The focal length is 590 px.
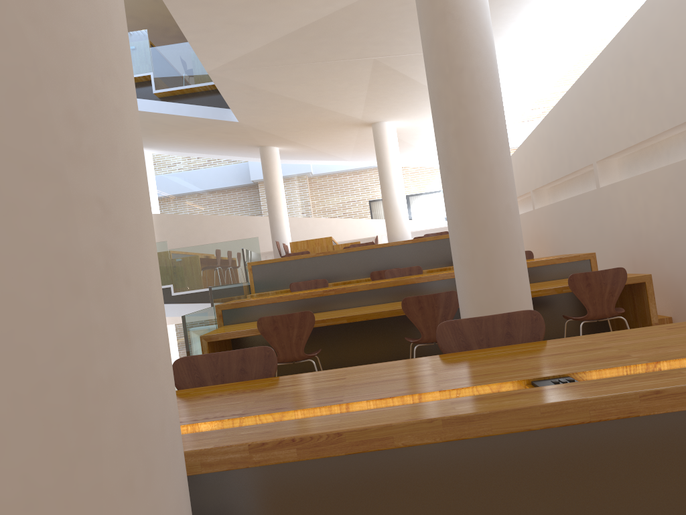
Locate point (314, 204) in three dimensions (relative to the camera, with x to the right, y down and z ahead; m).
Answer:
(-0.72, -1.34, 15.09)

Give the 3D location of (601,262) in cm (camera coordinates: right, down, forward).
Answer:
(266, 5, 613)

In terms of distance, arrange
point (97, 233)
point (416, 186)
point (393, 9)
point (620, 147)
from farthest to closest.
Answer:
point (416, 186), point (393, 9), point (620, 147), point (97, 233)

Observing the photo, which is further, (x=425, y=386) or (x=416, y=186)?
(x=416, y=186)

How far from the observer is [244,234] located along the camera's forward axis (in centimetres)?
1488

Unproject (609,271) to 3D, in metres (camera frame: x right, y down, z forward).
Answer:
(1.76, 0.09, 3.92)

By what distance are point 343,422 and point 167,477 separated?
43 cm

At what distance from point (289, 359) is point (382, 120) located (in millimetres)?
7278

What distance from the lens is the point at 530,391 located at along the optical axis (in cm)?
129

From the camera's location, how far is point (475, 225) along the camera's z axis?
3.41 metres

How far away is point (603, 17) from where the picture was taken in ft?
18.3

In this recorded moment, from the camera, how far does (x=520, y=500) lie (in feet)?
3.87

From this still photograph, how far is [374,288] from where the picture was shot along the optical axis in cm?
494

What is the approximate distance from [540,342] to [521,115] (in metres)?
7.26

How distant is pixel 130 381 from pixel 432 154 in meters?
13.4

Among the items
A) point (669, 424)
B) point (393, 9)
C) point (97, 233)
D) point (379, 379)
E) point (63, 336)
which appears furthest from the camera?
point (393, 9)

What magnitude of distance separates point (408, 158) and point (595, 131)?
8660mm

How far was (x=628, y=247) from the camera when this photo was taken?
5.47 meters

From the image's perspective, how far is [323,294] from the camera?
4.94m

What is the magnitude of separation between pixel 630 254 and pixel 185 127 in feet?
28.3

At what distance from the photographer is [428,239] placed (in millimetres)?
7749

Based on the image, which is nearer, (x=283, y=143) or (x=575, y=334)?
(x=575, y=334)

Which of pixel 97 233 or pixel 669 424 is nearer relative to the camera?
pixel 97 233
